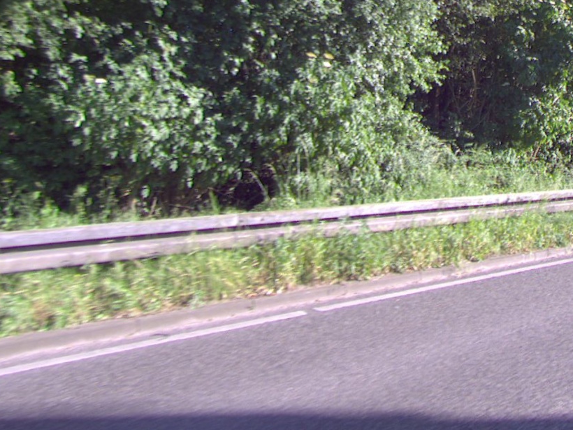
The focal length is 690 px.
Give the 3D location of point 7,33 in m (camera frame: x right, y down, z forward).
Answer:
(-3.46, -2.19, 8.99)

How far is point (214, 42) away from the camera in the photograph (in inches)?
374

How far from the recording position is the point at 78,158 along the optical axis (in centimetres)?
899

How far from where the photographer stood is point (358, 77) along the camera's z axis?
10077mm

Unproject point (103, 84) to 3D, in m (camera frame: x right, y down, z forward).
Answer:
(-2.19, -1.51, 8.57)

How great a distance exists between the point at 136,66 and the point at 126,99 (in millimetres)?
559

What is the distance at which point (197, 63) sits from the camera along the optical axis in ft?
31.0

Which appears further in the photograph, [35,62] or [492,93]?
[492,93]

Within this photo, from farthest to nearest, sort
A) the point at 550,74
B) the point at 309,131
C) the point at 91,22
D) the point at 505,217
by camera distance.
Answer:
the point at 550,74
the point at 309,131
the point at 91,22
the point at 505,217

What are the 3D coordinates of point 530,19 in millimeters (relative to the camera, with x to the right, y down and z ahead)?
(4718, -3623, 12717)

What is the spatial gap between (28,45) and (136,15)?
1.42m

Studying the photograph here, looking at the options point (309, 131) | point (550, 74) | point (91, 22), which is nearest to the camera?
point (91, 22)

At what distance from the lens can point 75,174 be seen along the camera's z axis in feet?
31.5

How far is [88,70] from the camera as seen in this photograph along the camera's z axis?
9.25m

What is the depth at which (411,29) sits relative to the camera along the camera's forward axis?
10964 millimetres

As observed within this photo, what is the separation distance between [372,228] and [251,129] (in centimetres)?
295

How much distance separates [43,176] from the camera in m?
9.27

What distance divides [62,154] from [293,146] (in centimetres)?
299

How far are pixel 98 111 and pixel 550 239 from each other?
595 centimetres

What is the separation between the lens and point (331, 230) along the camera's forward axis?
23.3 feet

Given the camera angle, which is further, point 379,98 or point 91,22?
point 379,98

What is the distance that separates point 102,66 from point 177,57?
101 centimetres

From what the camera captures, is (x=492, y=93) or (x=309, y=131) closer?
(x=309, y=131)
